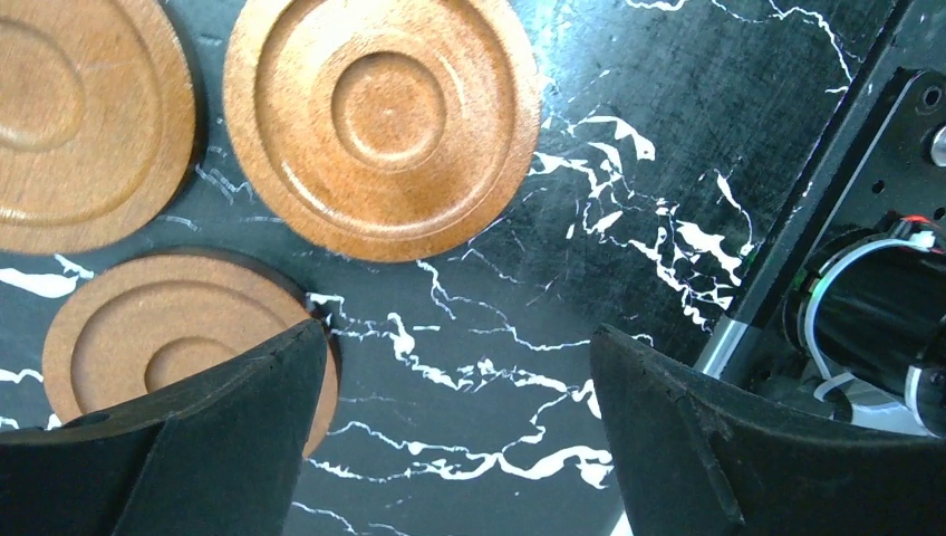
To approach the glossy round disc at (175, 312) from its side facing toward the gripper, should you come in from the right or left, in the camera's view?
Right
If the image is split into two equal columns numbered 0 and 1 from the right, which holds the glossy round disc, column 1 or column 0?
Column 1
